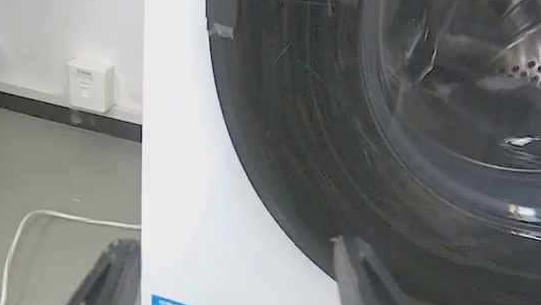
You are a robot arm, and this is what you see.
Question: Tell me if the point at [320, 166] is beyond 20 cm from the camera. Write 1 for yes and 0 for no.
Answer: 1

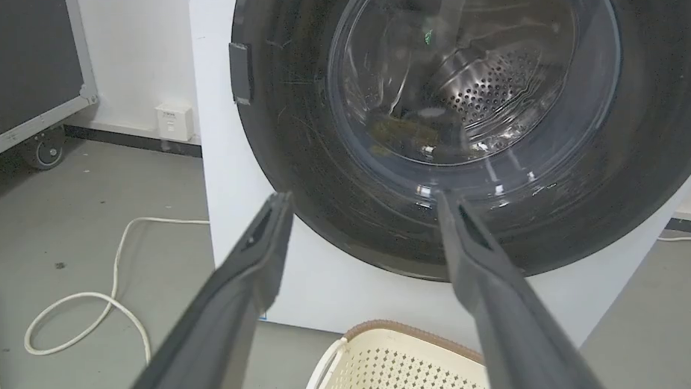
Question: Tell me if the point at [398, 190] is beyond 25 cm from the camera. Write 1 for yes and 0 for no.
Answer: 1

